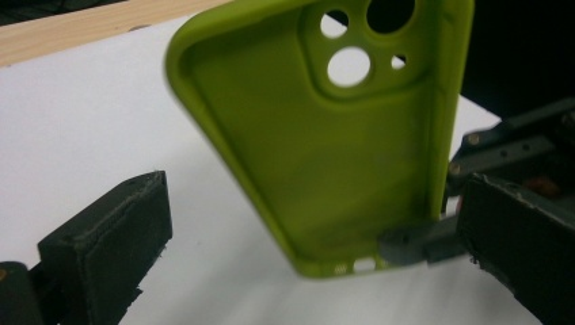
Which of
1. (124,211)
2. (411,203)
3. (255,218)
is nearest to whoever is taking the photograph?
(124,211)

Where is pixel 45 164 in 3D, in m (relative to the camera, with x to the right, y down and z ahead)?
(-0.178, 0.001, 0.215)

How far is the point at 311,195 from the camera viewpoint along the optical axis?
128 millimetres

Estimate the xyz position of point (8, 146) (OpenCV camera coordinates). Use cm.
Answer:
(-20.6, -1.2, 21.6)

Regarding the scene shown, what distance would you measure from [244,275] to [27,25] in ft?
1.232

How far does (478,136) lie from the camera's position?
0.153 meters

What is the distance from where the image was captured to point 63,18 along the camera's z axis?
1.154ft

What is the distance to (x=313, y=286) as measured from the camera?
0.683 ft

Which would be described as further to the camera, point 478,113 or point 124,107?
point 478,113

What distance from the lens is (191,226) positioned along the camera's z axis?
21.3cm

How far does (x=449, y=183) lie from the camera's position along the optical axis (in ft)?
0.477

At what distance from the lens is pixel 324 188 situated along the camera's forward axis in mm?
126

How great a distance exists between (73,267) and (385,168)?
10.4 centimetres

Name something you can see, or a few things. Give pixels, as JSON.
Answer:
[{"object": "case", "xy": [326, 156]}]

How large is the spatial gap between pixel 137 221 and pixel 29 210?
0.599ft

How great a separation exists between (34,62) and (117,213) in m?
0.303

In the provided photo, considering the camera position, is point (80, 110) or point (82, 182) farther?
point (80, 110)

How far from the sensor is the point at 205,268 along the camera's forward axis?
0.198m
